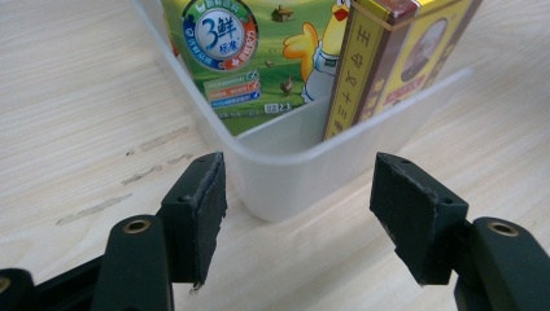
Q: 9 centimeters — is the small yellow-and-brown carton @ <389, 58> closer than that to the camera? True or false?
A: false
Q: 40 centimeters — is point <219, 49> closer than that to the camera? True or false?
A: true
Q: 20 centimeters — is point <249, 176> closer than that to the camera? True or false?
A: true
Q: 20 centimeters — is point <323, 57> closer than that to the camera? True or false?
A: true
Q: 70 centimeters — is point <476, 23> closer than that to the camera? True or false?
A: true
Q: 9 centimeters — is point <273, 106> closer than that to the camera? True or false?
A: false
